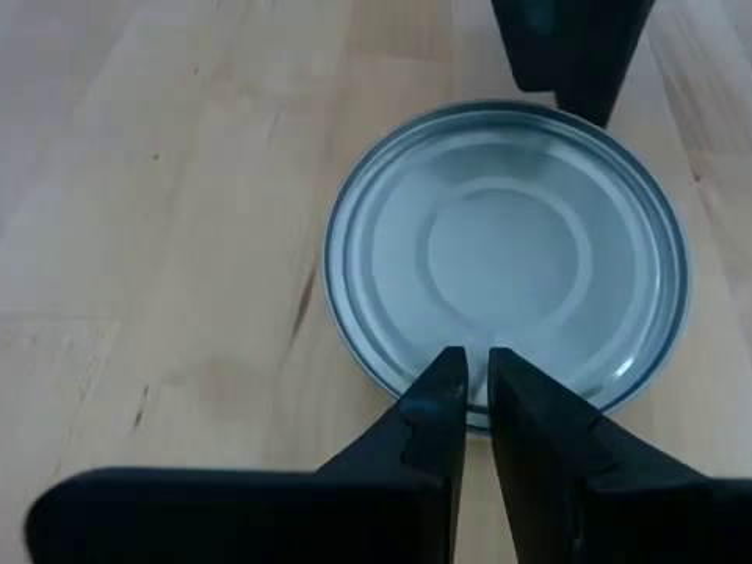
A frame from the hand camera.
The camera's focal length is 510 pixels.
Question: Determine the axial distance between the fingertips and the silver tin seen at (503, 237). Roughly is fine.
Answer: 28 mm

Question: up or down, end-effector frame, gripper line to the silver tin seen at (503, 237), how far
Roughly is fine.
Answer: 24 mm up

Question: If the gripper were to line up with the silver tin seen at (503, 237), would it shift left or right?
Answer: right

